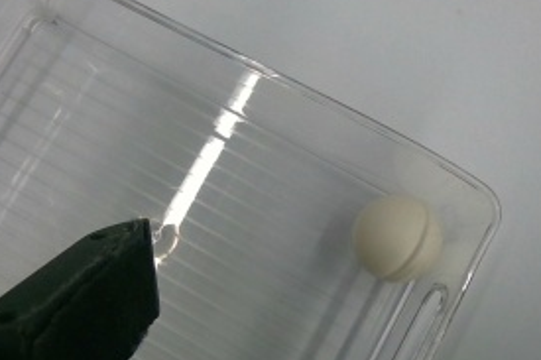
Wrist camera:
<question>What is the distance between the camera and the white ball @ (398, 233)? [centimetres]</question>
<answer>17.9</answer>
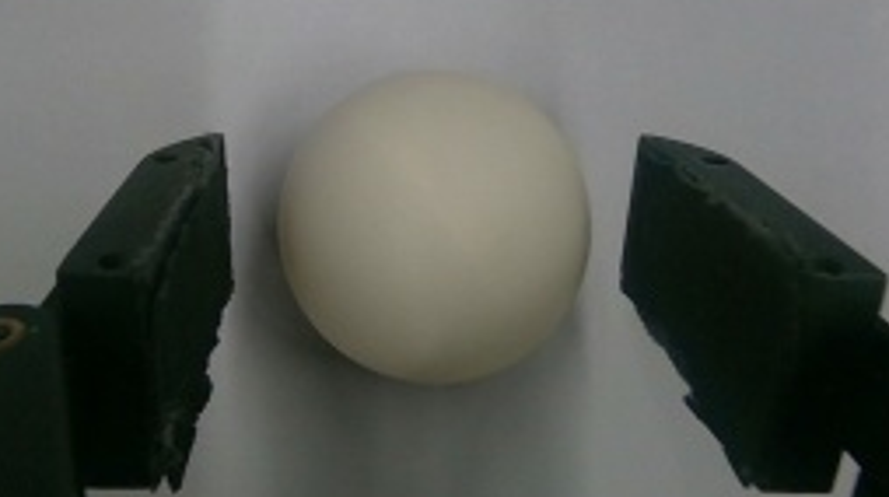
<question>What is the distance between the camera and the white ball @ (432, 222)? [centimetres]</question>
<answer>8.2</answer>
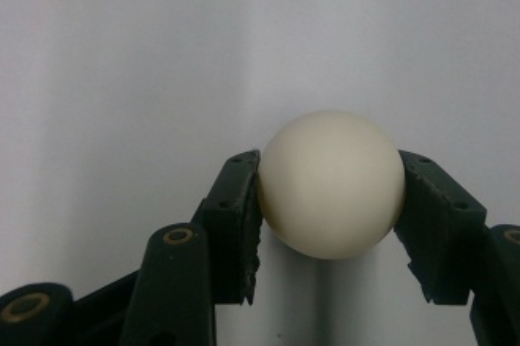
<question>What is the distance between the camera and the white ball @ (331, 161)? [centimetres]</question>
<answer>7.2</answer>
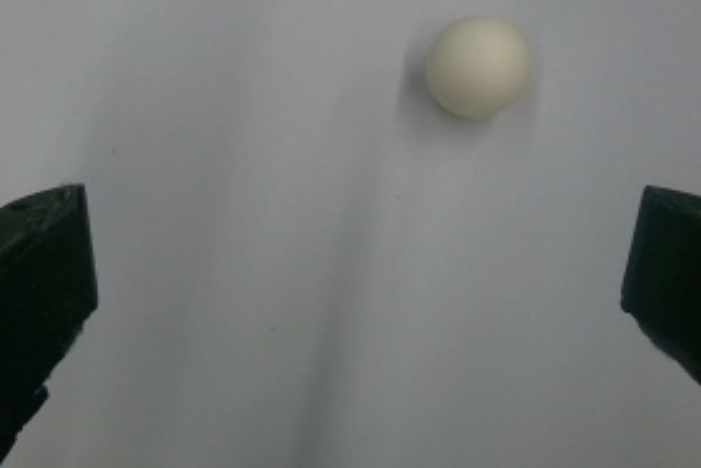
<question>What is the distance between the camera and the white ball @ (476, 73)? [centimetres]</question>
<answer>20.0</answer>
